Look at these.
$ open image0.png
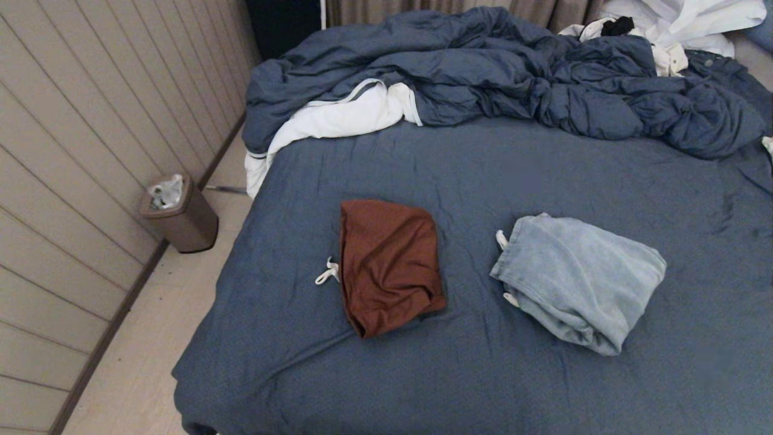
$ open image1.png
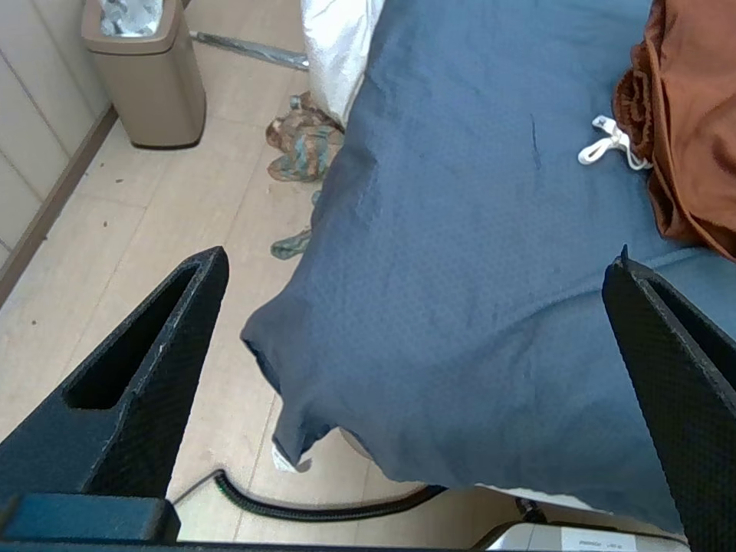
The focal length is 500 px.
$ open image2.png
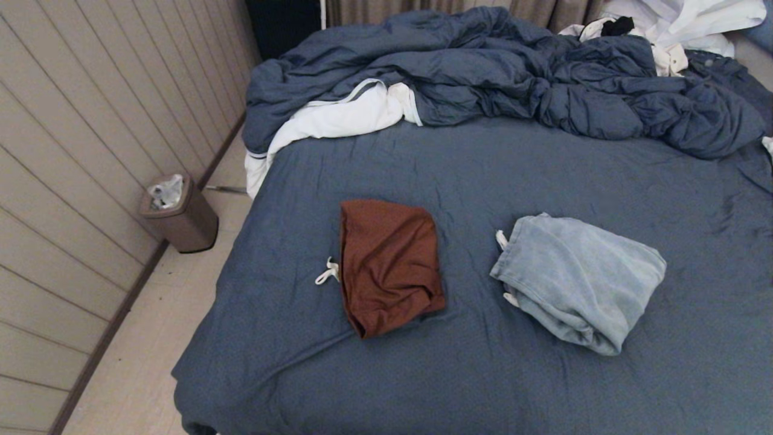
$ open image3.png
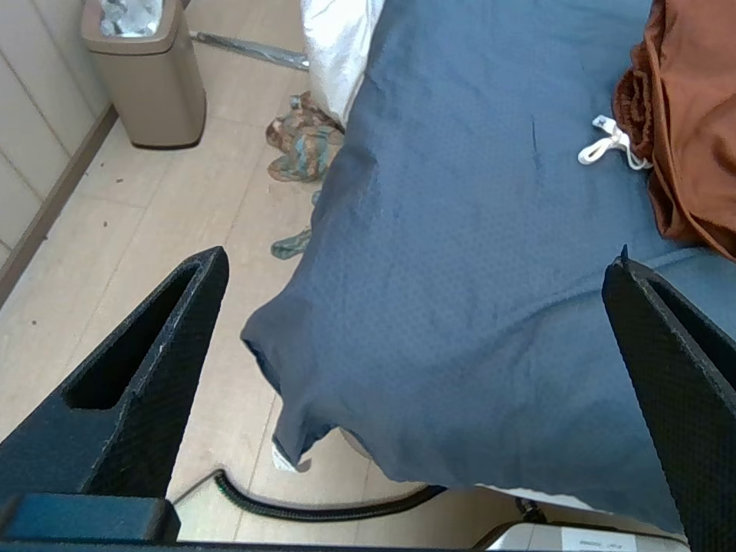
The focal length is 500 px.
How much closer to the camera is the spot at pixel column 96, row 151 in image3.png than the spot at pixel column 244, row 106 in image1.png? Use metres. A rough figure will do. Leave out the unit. 0.20
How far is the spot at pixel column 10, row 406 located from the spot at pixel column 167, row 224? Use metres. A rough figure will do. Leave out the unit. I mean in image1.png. 0.42
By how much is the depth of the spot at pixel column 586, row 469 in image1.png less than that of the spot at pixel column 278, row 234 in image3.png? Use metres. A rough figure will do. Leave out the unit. 0.69
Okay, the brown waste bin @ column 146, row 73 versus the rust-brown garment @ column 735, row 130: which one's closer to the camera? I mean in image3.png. rust-brown garment
